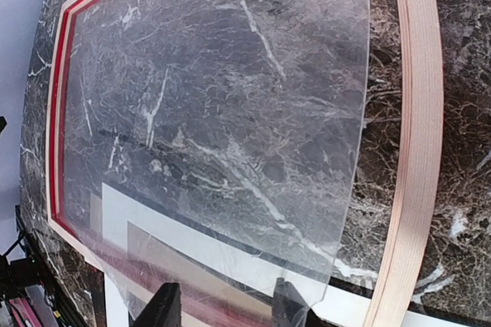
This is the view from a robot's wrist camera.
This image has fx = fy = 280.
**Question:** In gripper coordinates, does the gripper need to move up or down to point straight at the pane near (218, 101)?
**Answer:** up

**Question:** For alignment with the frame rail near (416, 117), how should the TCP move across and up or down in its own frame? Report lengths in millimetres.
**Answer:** right 92 millimetres, up 52 millimetres

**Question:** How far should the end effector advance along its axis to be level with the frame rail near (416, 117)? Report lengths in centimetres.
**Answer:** 5.0 centimetres

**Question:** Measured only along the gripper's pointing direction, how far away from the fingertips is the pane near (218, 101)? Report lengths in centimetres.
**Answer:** 13.2 centimetres

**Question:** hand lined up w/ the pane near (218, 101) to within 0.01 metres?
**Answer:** no

